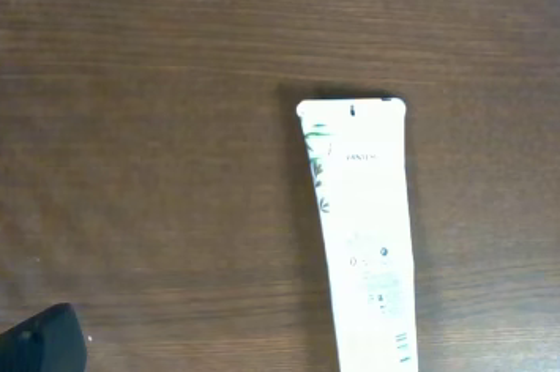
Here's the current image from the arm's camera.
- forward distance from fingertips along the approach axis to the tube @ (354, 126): 0.241 m
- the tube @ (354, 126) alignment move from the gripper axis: Right: 0.007 m and down: 0.065 m
